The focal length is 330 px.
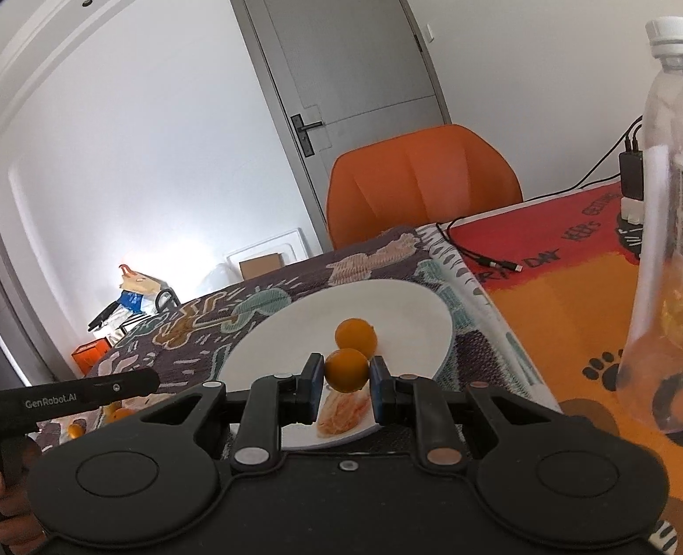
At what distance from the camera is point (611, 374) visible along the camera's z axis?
0.171 m

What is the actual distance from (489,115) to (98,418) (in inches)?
59.03

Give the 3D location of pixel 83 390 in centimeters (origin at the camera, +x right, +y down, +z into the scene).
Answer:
(-13.5, 5.8, 12.4)

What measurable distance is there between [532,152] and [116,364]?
1.294 metres

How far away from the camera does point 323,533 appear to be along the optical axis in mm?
38

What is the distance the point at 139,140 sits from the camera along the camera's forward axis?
1562mm

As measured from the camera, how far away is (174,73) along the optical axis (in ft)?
4.652

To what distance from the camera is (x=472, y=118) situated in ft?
4.255

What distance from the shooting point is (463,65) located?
3.679 ft

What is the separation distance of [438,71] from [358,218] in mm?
1223

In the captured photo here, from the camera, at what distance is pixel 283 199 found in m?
1.734

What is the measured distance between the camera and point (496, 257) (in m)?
0.382

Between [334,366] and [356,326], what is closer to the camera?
[334,366]

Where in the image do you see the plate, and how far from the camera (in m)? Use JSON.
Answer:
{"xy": [407, 309], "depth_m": 0.292}

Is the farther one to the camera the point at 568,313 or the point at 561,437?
the point at 568,313

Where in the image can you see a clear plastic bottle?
[666,238]

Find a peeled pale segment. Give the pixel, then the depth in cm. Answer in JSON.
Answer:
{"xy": [341, 413], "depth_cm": 21.1}

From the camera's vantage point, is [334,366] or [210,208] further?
[210,208]

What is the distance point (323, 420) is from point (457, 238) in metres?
0.352

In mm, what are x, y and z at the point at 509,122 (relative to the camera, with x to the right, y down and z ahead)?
(615, -577, 1002)
